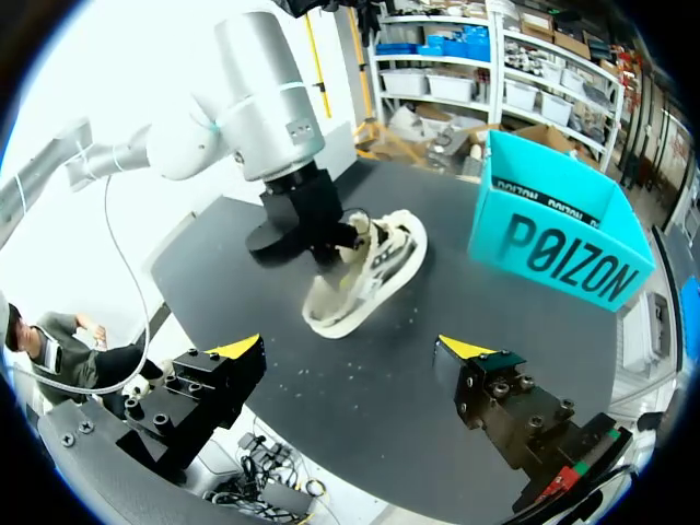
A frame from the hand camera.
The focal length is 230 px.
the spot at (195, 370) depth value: 2.4 in.
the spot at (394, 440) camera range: 9.0 in.
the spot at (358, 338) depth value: 13.1 in.
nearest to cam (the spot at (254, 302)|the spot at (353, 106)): The spot at (254, 302).
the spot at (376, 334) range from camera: 13.0 in.
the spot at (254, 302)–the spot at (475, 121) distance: 97.7 in.
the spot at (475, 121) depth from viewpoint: 70.3 in.
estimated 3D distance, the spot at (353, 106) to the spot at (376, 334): 92.6 in.
